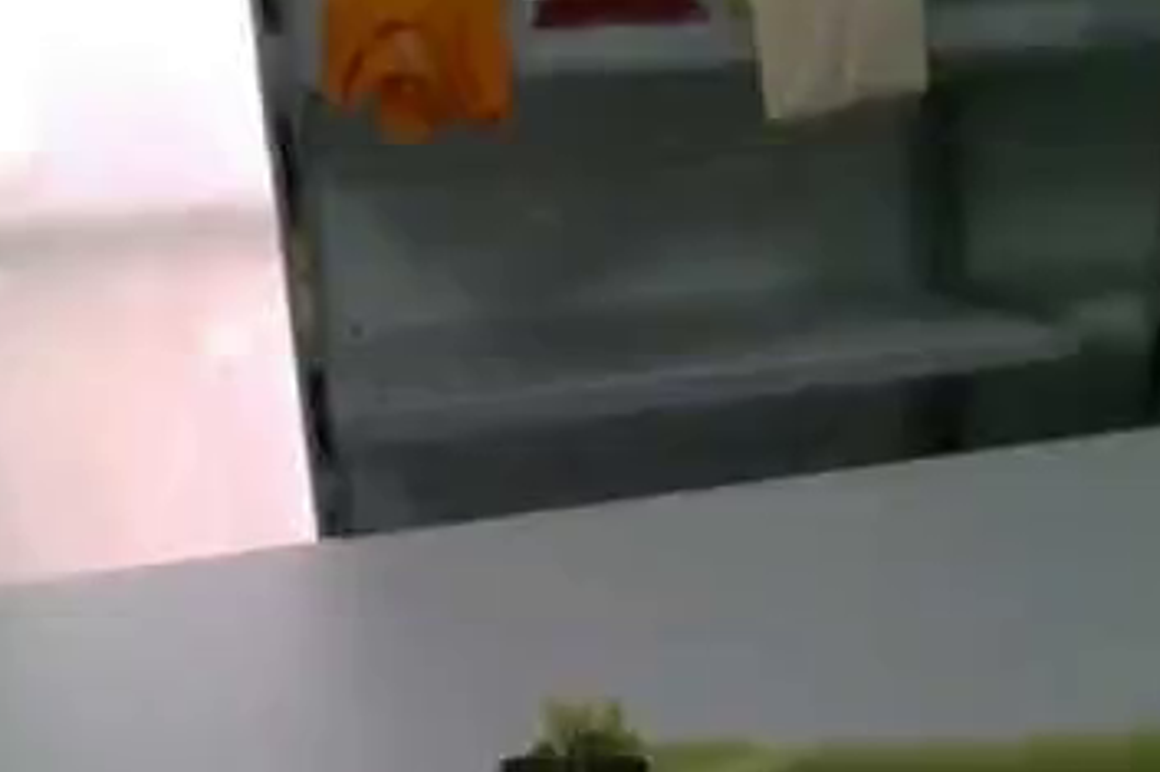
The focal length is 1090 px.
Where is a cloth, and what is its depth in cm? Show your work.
Location: (415, 21)
Edges: (326, 55), (510, 55)
Span in pixels = 510 − 326 = 184 px
True span ≈ 17.9 cm
Distance from the camera = focal length × true span / span in pixels = 1090 × 17.9 / 184 = 106.0 cm
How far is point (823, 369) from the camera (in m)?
1.23
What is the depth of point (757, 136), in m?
1.51
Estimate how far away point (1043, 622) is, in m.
0.47
